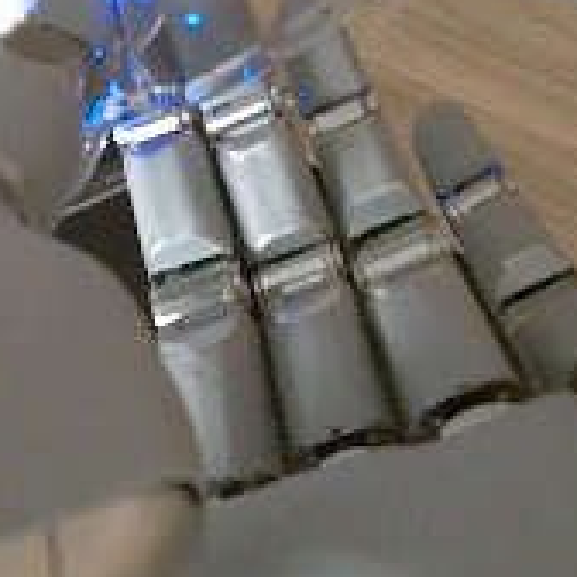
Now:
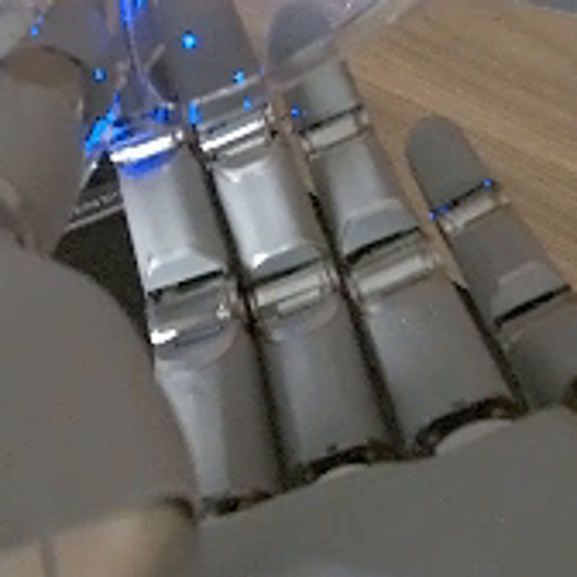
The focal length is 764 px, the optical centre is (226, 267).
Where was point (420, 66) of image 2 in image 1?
[441, 54]
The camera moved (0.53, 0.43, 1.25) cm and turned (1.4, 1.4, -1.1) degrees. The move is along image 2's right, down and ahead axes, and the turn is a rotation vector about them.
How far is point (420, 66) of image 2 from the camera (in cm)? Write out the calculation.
Same point in image 1: (441, 54)
Lens distortion: small, but non-square pixels can throw off triangulation
Depth: about 41.7 cm
